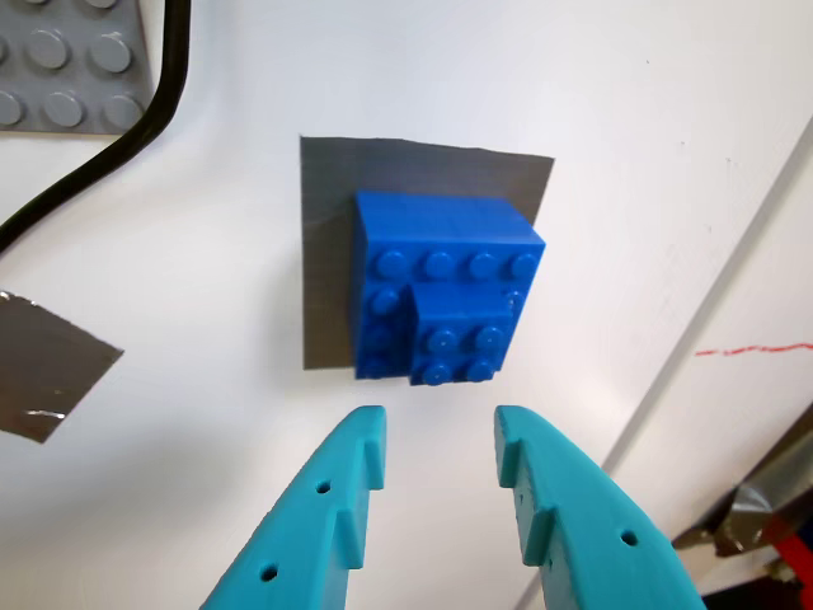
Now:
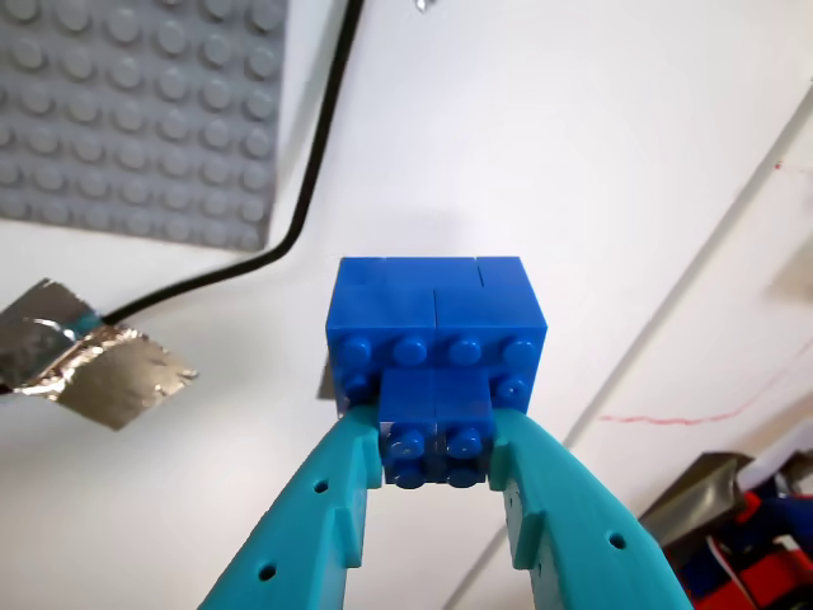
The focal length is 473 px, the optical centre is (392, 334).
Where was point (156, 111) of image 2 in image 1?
out of view
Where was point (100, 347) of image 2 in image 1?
out of view
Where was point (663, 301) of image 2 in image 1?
[787, 158]
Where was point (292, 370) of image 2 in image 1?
[260, 330]
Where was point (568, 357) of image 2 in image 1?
[652, 265]
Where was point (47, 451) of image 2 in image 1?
out of view
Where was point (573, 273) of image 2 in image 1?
[653, 123]
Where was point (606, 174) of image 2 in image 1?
out of view
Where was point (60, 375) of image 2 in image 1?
out of view
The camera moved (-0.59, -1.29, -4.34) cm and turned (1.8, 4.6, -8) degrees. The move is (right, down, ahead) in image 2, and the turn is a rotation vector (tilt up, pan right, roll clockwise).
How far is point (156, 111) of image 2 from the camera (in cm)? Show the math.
In image 1: out of view, so can't triangulate
Depth ≈ 9.0 cm
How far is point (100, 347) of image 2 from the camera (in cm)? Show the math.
In image 1: out of view, so can't triangulate
Depth ≈ 12.3 cm
